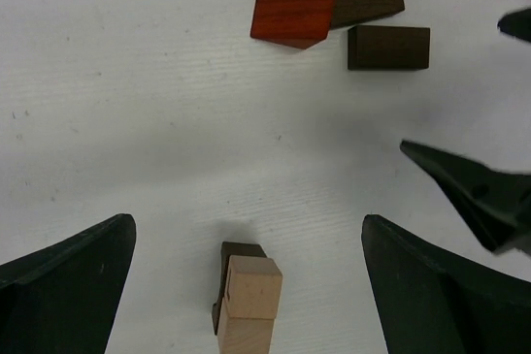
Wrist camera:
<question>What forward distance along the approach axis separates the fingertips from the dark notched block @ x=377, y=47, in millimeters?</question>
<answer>170</answer>
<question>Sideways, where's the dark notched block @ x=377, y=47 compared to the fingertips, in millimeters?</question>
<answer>right 90</answer>
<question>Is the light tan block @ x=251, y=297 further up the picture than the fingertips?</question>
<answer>no</answer>
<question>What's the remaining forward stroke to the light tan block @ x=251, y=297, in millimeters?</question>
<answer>20</answer>
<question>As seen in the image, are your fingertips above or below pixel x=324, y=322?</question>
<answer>above</answer>
